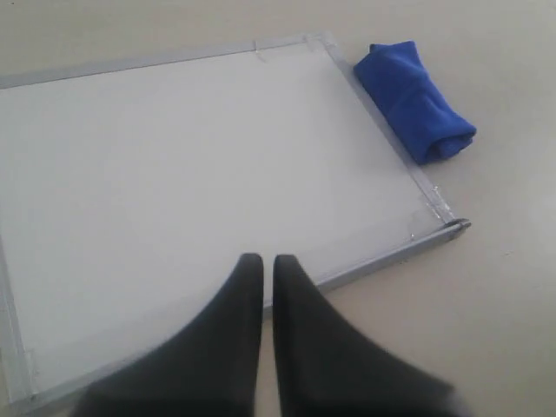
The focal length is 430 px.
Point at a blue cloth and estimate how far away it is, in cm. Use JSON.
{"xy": [393, 74], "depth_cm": 49.2}
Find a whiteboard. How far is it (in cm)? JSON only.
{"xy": [143, 175], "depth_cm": 40.5}
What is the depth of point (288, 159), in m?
0.45
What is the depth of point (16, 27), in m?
0.47
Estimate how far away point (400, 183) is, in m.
0.46
